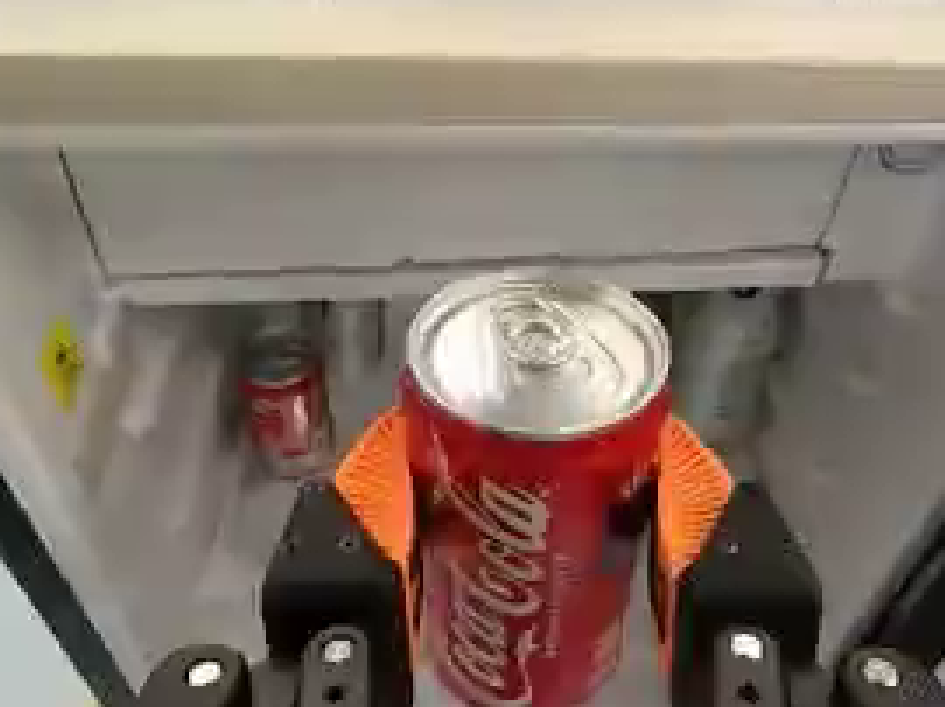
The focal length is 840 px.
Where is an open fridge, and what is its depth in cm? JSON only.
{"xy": [435, 47], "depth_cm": 22.8}
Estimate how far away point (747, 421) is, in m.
0.60
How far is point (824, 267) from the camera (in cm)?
42.8
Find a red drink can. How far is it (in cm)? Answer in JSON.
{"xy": [533, 582], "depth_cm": 13.7}
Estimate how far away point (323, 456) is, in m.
0.60
